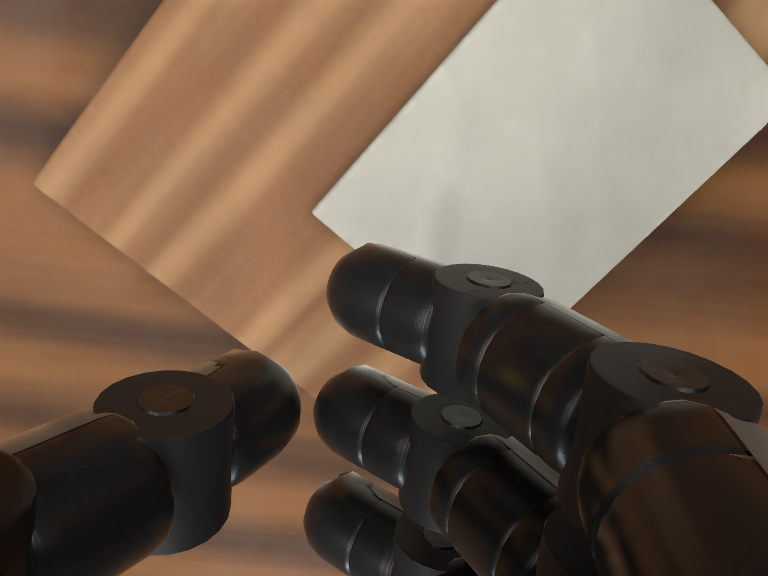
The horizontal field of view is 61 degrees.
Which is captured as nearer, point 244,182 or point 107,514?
point 107,514

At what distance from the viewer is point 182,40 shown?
19.9cm

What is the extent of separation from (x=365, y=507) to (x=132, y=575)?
0.179 m

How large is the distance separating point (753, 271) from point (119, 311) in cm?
23.0

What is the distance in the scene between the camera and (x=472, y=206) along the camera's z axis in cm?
21.5

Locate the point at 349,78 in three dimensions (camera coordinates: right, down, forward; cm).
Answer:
(-1.1, -6.5, 20.4)

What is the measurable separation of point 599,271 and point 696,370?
0.135m

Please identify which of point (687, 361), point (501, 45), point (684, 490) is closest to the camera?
point (684, 490)

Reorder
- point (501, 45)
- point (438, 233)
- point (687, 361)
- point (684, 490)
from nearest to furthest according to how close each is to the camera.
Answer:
point (684, 490) < point (687, 361) < point (501, 45) < point (438, 233)

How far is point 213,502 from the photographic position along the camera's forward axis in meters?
0.125

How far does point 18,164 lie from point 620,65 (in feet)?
0.649

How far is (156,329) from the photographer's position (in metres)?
0.240

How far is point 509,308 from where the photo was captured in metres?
0.113

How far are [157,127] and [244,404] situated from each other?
0.114 m

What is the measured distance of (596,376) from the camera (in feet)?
0.295

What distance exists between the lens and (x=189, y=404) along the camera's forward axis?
0.123 m

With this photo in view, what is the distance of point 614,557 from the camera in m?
0.070

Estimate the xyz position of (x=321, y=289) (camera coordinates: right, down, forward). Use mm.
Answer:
(-22, 1, 228)

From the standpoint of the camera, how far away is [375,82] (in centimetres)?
20.4

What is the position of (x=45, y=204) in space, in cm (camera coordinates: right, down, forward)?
(-11.6, -2.9, 22.4)

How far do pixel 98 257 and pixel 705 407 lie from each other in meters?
0.207

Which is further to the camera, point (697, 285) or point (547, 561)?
point (697, 285)

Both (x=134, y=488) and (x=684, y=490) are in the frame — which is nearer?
(x=684, y=490)
